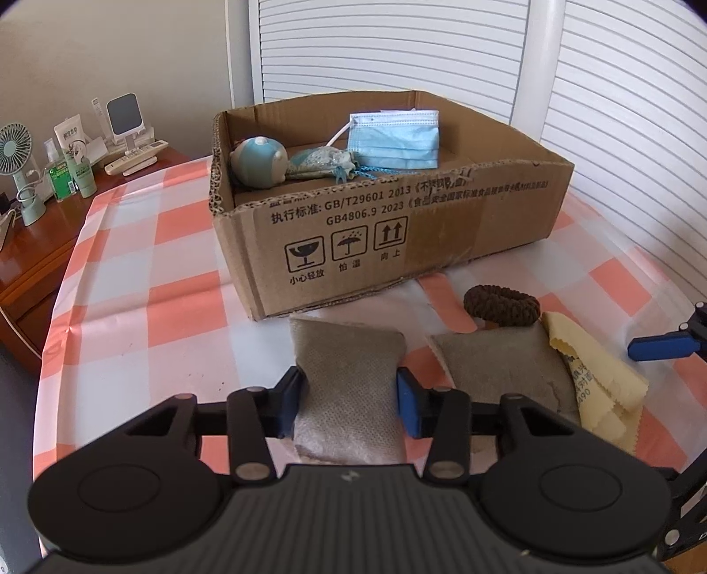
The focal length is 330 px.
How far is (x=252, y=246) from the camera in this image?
15.1cm

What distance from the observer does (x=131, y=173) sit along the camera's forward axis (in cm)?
48.8

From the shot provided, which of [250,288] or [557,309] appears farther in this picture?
[557,309]

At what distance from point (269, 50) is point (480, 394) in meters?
0.933

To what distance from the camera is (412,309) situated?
0.666ft

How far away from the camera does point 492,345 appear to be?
162 millimetres

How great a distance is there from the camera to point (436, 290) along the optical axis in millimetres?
213

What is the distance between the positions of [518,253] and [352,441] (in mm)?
205

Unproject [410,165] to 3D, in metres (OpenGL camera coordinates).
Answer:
(0.057, 0.124, -0.291)

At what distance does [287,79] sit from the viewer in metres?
0.709

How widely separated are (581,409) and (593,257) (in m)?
0.179

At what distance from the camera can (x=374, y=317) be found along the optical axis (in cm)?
19.8

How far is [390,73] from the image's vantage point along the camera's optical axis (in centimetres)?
52.5

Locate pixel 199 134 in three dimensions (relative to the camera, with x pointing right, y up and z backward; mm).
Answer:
(-440, 476, -809)

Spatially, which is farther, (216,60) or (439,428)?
(216,60)

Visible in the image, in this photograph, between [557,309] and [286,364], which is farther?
[557,309]

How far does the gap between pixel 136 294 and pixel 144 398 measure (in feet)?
0.290
